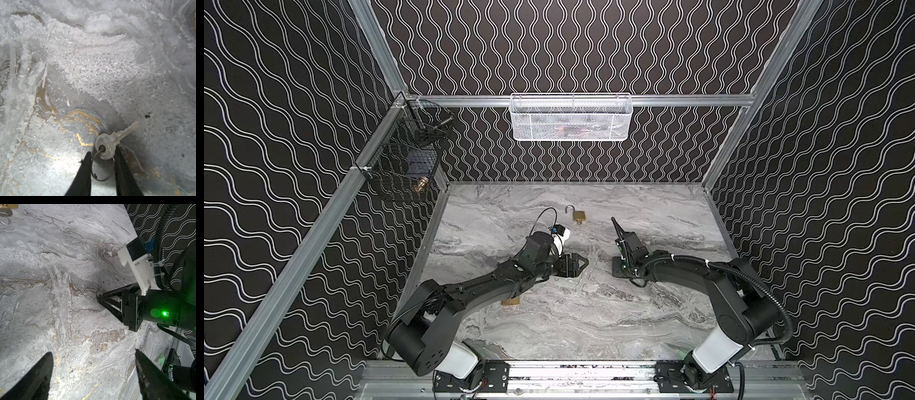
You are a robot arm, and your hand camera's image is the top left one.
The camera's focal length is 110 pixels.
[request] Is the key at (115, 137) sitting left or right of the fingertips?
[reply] right
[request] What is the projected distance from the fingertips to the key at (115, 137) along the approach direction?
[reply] approximately 0.4 inches
